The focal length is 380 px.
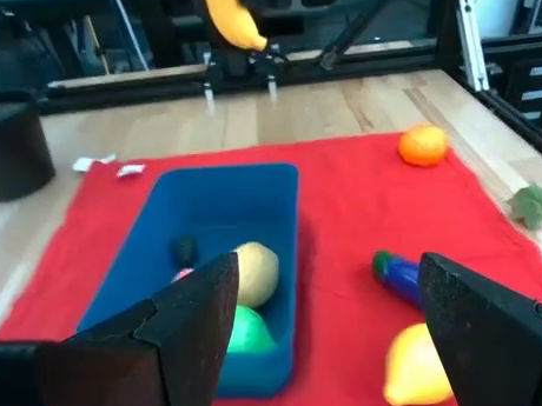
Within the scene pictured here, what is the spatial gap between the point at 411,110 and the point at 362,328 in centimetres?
37.7

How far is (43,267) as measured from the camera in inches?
14.52

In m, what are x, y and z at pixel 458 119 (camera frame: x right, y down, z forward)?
(0.258, -0.115, 0.505)

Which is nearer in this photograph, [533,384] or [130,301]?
[533,384]

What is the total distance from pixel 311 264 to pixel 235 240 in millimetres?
80

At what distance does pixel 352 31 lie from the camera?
0.61 m

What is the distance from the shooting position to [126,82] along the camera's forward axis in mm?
717

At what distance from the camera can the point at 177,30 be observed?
2.960ft

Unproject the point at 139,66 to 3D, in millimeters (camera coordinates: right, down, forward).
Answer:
(-319, -334, 955)

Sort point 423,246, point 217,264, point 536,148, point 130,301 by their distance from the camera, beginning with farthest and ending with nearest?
point 536,148 → point 423,246 → point 130,301 → point 217,264

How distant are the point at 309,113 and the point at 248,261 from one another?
0.34 m

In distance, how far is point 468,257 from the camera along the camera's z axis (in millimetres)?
309

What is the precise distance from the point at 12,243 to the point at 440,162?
46.7cm

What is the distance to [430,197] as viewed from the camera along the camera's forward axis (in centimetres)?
37.8

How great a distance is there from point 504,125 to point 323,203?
289mm

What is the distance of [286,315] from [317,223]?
0.11 metres

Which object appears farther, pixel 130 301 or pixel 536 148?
pixel 536 148

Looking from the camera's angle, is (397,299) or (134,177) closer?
(397,299)

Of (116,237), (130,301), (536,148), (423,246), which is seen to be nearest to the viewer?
(130,301)

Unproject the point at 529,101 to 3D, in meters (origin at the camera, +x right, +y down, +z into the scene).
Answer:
(0.482, -0.189, 0.675)

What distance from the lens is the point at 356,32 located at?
1.994 feet

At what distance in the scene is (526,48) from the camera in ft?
2.07

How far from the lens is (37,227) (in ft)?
1.39
